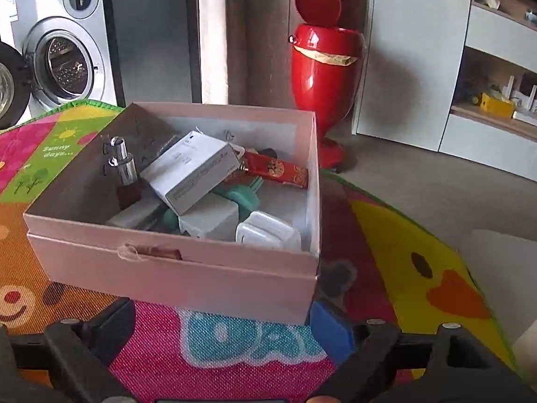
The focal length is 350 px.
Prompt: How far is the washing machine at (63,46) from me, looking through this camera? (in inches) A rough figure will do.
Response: 52 in

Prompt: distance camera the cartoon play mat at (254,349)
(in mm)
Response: 212 mm

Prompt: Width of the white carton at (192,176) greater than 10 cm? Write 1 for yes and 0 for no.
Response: 0

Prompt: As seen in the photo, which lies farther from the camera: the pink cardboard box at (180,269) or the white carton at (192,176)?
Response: the white carton

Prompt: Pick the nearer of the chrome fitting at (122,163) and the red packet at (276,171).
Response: the chrome fitting

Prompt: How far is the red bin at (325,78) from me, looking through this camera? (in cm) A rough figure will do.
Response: 105 cm

